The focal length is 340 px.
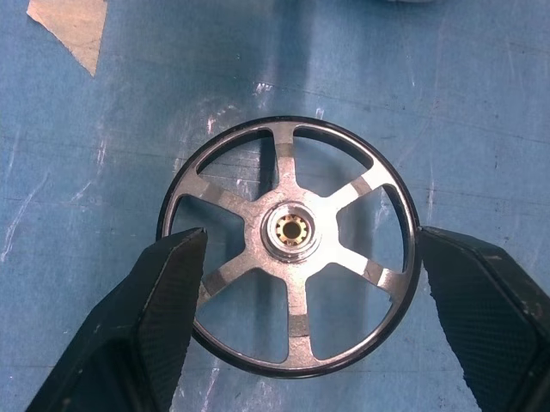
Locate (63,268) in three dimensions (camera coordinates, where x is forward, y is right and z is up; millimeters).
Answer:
(117, -74, -20)

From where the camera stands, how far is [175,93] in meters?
0.127

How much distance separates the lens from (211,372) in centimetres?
12.7

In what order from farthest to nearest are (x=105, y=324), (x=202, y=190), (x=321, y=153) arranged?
(x=321, y=153)
(x=202, y=190)
(x=105, y=324)

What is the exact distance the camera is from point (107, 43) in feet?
0.400

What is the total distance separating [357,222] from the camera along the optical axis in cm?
14.5

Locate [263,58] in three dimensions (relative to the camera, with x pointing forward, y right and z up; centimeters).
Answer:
(13.8, -0.5, 6.2)

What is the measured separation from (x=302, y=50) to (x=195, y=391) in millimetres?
143

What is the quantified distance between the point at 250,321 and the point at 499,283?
0.296 feet

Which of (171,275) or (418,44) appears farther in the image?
(418,44)

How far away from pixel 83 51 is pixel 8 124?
0.036m

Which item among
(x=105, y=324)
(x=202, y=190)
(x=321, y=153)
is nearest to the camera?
(x=105, y=324)

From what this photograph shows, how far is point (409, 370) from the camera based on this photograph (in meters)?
0.149

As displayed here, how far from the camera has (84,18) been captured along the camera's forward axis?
0.121m

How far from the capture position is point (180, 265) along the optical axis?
8.4 centimetres

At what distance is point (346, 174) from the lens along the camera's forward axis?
0.143 m

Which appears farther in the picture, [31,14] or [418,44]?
[418,44]

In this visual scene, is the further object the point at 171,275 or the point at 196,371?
the point at 196,371

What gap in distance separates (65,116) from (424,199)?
0.148 m

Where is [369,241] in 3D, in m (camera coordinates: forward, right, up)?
(0.147, 0.041, -0.014)

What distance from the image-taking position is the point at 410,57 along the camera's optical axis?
155 mm

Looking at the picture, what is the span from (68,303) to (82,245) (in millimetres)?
21
